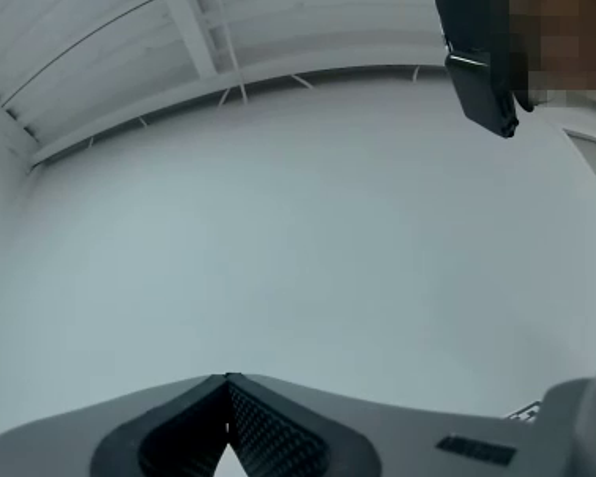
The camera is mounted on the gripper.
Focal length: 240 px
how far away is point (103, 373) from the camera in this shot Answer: 631 millimeters
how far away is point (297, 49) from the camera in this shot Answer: 1139 millimeters
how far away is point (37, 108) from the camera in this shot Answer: 1092 millimeters
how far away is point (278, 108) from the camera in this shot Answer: 1150 millimeters
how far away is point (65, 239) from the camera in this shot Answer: 937 millimeters
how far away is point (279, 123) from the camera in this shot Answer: 1095 millimeters
